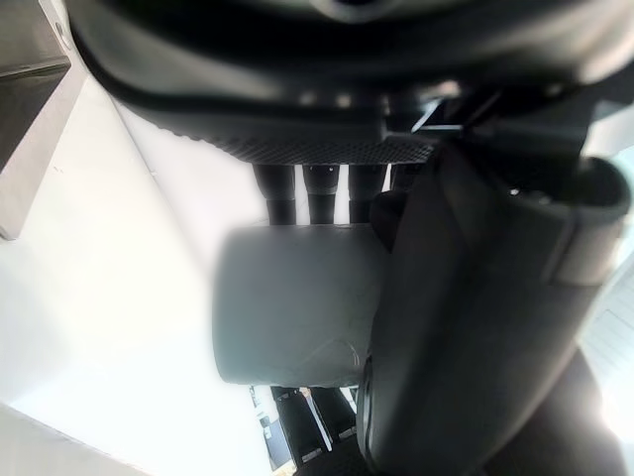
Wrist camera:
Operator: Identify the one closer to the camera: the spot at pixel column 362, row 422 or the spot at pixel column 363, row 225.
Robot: The spot at pixel column 362, row 422
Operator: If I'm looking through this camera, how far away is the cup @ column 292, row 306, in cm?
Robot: 9.1 centimetres
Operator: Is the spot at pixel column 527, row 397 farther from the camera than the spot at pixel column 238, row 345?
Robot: Nope
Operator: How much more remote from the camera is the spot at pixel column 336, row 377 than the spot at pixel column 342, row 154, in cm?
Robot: 2.3 centimetres
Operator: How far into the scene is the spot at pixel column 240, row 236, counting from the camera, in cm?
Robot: 11.0 centimetres
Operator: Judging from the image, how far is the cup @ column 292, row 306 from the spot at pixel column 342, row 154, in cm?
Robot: 4.8 centimetres
